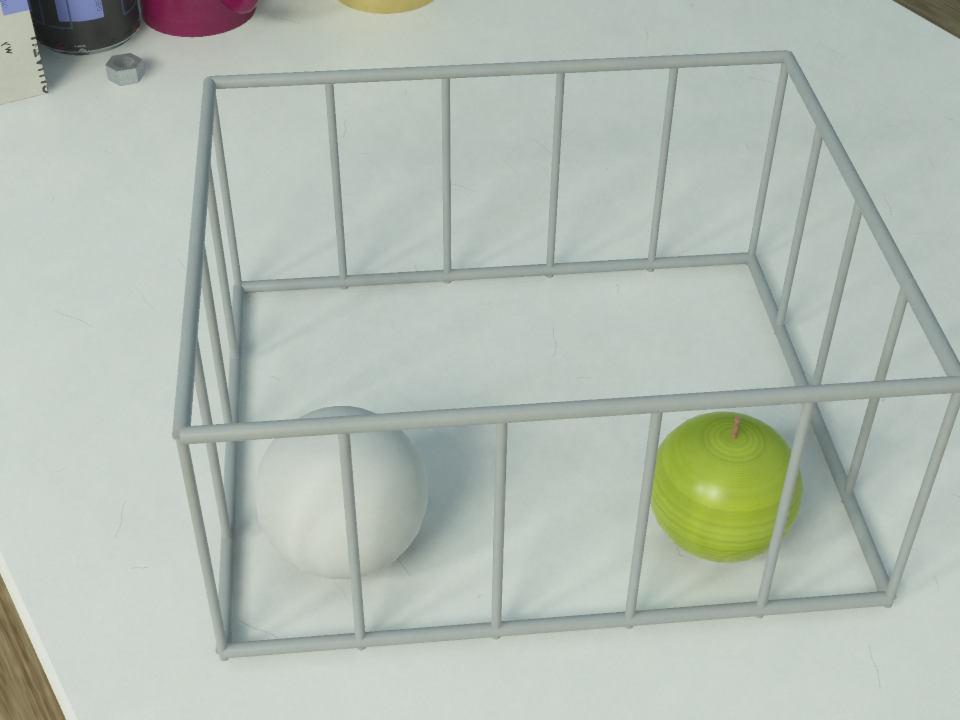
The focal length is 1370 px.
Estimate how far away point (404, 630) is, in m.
0.51
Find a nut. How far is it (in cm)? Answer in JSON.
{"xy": [125, 69], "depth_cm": 80.8}
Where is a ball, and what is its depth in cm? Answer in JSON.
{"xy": [317, 502], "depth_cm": 49.7}
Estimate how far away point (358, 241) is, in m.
0.70
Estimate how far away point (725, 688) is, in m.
0.50
